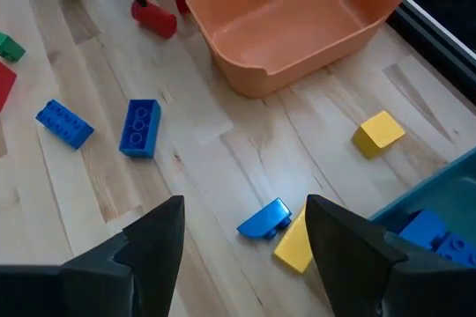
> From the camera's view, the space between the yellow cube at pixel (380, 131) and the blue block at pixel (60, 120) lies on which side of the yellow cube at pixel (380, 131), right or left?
left
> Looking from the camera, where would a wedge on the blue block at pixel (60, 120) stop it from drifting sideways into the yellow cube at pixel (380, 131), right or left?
right
